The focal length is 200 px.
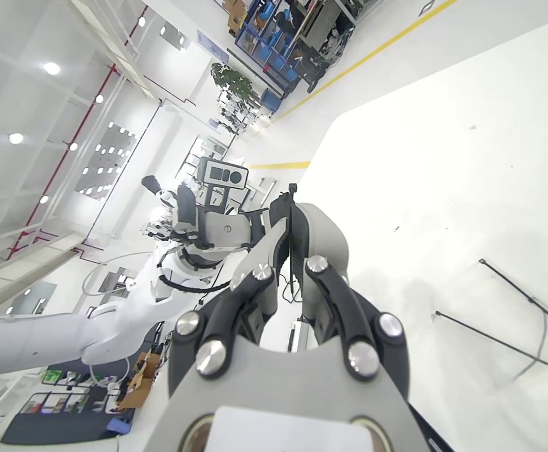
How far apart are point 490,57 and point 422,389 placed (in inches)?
21.86

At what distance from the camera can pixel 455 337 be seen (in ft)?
0.77

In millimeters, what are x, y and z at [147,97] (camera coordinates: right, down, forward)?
(-3635, -3744, 5975)

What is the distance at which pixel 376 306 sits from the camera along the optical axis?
0.33m

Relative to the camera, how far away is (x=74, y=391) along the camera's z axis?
371.4cm

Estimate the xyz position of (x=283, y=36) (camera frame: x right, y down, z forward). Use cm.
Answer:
(18.5, -339.4, 342.1)

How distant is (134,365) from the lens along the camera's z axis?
416.5cm

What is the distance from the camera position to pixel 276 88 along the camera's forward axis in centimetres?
440.0

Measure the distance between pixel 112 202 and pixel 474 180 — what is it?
784.6 cm

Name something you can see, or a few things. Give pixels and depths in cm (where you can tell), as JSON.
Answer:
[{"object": "red pipe", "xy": [108, 77], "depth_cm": 555.5}, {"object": "potted plant", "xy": [232, 84], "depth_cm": 464.1}, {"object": "black zip tie", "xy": [293, 186]}]

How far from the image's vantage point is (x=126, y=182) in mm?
6247

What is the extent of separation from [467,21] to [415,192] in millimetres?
1900

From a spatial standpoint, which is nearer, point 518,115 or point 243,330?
point 243,330

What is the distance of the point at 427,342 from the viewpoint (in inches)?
10.08

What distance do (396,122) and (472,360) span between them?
1.567 ft

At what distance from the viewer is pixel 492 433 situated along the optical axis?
18.6 centimetres

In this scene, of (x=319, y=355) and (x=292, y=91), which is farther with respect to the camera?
(x=292, y=91)

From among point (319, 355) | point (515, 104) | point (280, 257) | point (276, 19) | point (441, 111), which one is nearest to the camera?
point (319, 355)
